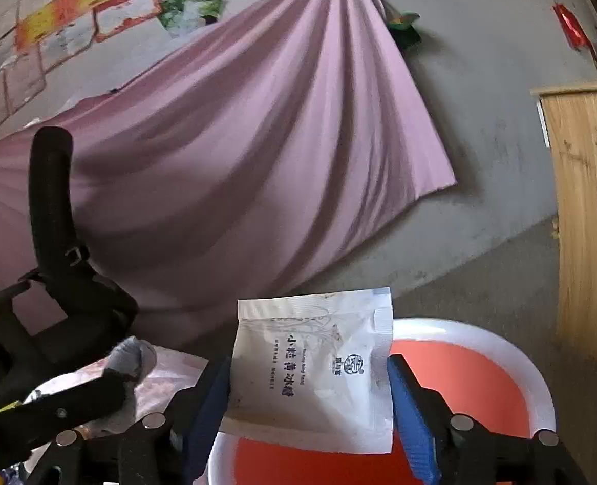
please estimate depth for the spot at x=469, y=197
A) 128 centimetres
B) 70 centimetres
A
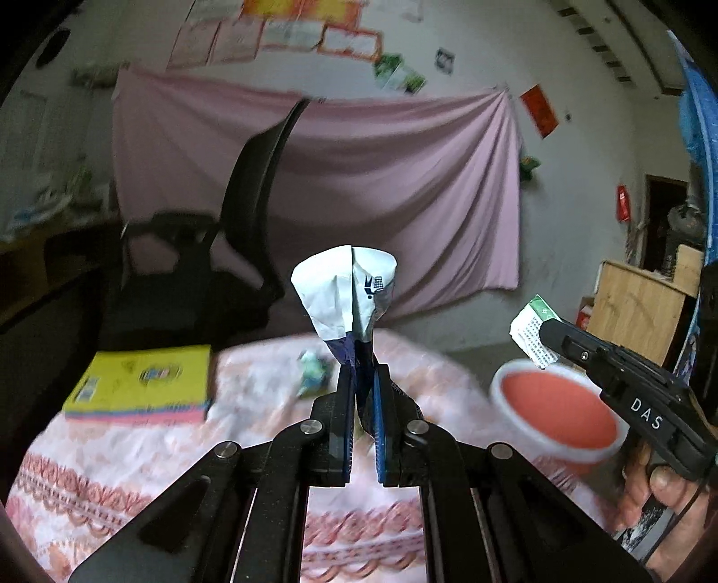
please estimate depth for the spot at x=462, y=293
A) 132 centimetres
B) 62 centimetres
A
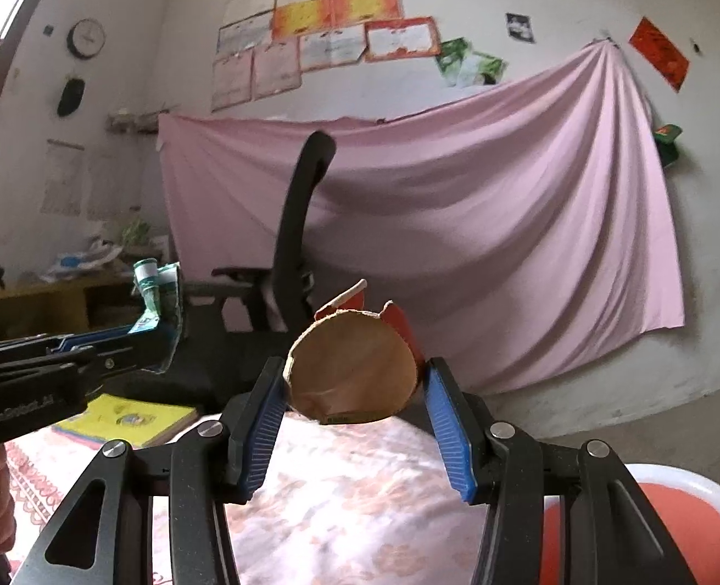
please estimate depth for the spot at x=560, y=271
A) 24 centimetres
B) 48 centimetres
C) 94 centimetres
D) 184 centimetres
C
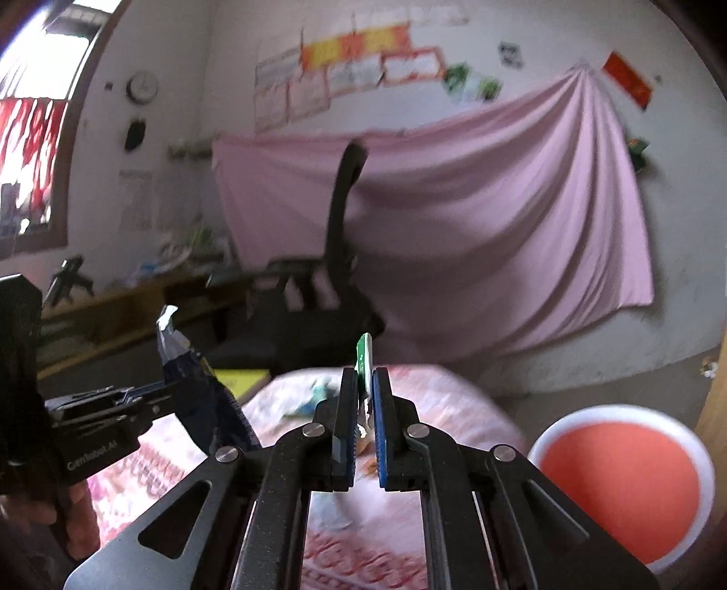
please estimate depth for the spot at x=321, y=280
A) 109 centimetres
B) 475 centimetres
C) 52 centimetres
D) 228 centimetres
A
